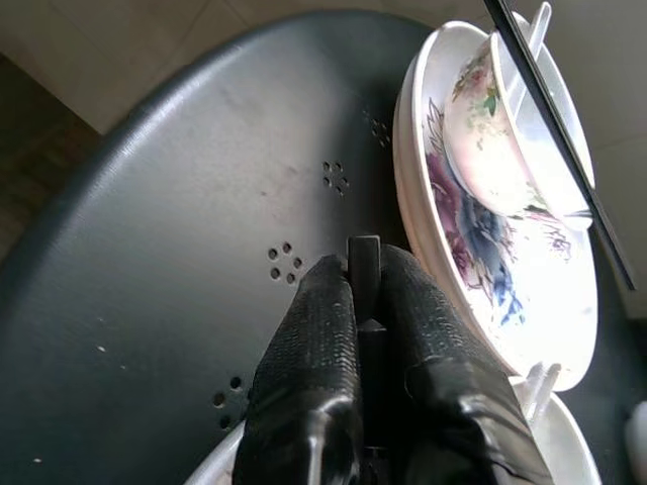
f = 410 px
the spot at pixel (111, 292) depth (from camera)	5in.
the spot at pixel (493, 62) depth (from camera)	7in.
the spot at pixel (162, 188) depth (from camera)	6in.
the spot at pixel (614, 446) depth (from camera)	15in.
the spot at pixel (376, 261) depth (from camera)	3in.
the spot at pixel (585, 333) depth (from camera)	9in.
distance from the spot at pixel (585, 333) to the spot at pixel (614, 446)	9in.
